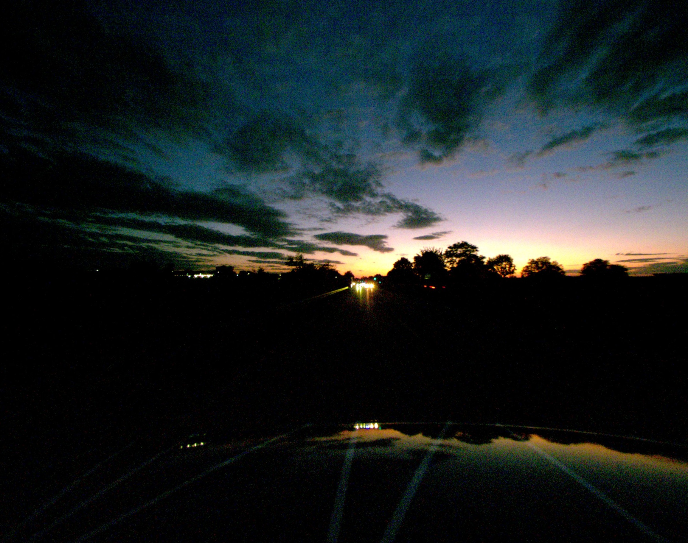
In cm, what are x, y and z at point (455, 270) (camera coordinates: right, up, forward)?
(2313, 22, 5502)

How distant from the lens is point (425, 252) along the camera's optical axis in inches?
2952

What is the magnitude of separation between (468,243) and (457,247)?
371 centimetres

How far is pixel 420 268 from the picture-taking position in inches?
2999

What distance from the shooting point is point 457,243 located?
59.4 m

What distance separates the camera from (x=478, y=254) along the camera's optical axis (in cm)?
5629

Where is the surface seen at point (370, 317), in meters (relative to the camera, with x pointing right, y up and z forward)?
(1.25, -2.19, 12.59)

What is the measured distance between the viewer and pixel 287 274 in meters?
78.1

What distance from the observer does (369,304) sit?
20014mm

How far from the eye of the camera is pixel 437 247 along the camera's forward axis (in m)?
76.2

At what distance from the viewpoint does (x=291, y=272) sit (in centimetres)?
7868

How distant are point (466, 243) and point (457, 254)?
12.0 feet

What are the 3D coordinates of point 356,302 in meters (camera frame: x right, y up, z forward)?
(1.07, -2.66, 23.34)

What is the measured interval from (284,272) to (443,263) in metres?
43.8

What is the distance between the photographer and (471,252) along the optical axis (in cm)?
5462
